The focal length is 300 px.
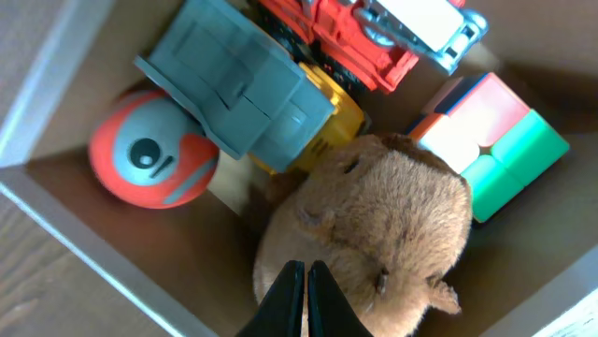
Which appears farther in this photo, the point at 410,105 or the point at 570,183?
the point at 410,105

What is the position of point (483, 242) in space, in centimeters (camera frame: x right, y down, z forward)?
(9.0, 3.7, 15.0)

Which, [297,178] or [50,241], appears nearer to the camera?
[297,178]

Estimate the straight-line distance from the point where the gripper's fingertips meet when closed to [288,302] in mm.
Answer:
28

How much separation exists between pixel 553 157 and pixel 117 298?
1.023 feet

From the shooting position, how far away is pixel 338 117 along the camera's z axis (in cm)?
14.7

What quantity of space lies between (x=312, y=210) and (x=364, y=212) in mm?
20

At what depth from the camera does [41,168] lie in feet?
0.420

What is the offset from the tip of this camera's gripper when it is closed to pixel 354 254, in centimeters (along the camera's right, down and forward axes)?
(1.9, -0.4, 1.1)

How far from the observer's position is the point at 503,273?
128mm

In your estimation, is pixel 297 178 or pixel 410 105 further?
pixel 410 105

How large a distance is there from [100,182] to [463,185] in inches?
6.33

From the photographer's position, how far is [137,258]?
0.134 metres

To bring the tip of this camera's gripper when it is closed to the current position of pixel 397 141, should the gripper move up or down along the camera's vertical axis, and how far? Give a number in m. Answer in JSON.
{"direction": "up", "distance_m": 0.044}

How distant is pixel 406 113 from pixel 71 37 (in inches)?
6.44

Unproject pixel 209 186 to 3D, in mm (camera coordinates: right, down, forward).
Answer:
(-66, 13, 215)

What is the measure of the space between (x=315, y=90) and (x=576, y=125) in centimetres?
14.7

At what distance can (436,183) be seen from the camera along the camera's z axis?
11.3cm

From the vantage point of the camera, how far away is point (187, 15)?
125 mm

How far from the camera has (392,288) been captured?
4.08 inches

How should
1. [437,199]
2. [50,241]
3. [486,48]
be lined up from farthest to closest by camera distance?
[50,241]
[486,48]
[437,199]

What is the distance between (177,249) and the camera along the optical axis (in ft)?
0.508

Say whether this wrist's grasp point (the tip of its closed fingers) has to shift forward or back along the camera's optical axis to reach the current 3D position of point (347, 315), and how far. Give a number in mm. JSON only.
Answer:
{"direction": "back", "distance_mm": 34}

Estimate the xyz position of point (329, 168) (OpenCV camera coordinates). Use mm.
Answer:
(11, 0, 124)

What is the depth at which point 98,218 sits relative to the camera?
0.437 ft

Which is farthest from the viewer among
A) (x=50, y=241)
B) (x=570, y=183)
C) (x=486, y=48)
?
(x=50, y=241)

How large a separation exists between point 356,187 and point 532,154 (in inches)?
3.66
